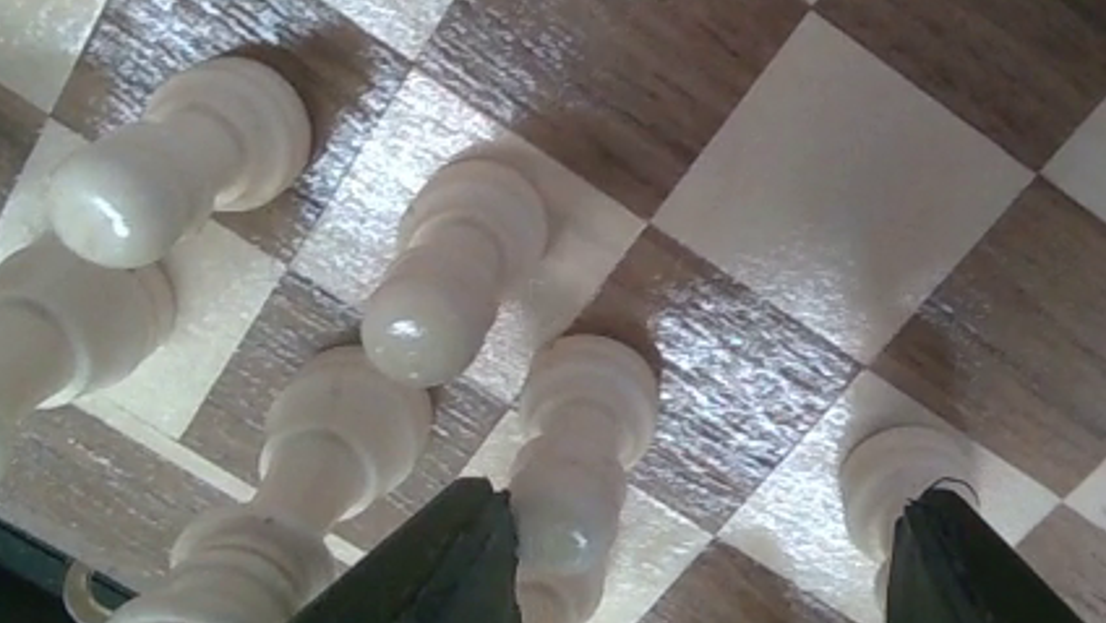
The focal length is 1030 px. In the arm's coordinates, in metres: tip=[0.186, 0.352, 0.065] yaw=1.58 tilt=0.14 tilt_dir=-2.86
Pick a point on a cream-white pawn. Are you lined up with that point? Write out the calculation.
Cream-white pawn: at (220, 139)
Going straight down, the gripper lands at: (722, 399)
Error right in the picture ≈ -0.049 m
Error up in the picture ≈ 0.034 m
Picture right, in the arm's axes = (cos(yaw), sin(yaw)) = (cos(1.58), sin(1.58)) = (-0.009, 1.000)
Picture up, in the arm's axes = (-sin(yaw), cos(yaw)) = (-1.000, -0.009)
Move = error right * picture right + error up * picture up = -0.049 * (-0.009, 1.000) + 0.034 * (-1.000, -0.009) = (-0.034, -0.049) m
New position = tip + move = (0.186, 0.352) + (-0.034, -0.049) = (0.152, 0.303) m
Length of the move = sqrt((-0.034)^2 + (-0.049)^2) = 0.060 m
Lined up (within 0.02 m)? 0.060 >= 0.02, so no
